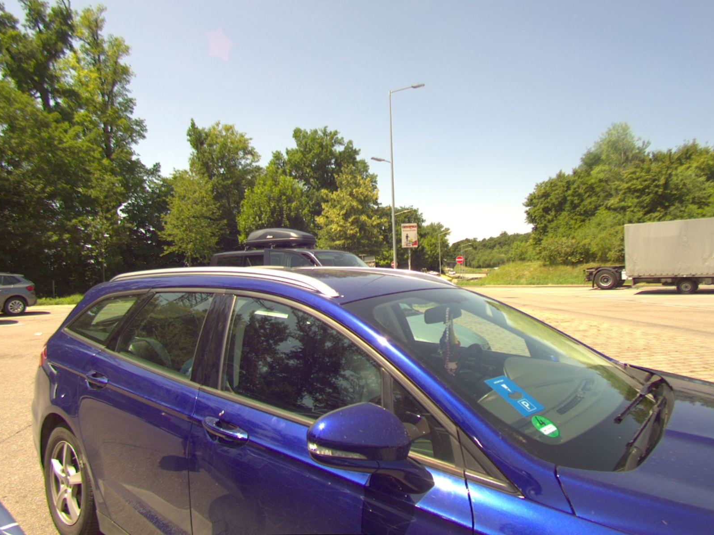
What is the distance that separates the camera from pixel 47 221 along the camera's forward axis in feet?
81.4

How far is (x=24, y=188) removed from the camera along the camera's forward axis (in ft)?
77.9

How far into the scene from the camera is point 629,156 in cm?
4370

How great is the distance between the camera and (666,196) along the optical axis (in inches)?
1430

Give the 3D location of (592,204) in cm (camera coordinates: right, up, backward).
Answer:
(2448, 638, -4835)

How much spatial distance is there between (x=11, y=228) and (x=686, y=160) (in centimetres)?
5309

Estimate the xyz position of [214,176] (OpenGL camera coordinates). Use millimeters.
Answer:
(-14738, 9132, -44944)

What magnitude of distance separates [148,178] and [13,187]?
58.7 feet

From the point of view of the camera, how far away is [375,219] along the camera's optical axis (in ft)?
77.0

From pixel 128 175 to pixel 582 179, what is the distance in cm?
4575

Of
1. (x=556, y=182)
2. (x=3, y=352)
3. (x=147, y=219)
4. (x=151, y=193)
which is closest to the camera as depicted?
(x=3, y=352)

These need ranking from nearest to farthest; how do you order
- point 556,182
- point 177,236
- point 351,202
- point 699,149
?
point 351,202
point 177,236
point 699,149
point 556,182

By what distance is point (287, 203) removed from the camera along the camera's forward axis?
115 feet

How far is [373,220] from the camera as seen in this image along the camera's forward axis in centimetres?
2374

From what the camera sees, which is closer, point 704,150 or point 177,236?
point 177,236

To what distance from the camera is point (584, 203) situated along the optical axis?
45493mm

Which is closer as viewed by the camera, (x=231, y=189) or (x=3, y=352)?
(x=3, y=352)

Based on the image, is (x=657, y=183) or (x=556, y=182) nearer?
(x=657, y=183)

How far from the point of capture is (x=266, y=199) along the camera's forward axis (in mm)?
34667

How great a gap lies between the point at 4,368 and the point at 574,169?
179 ft

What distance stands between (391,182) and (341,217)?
4.96 m

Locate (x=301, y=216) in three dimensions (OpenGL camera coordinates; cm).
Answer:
(-451, 400, -3561)

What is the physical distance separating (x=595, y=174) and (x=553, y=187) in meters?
4.45
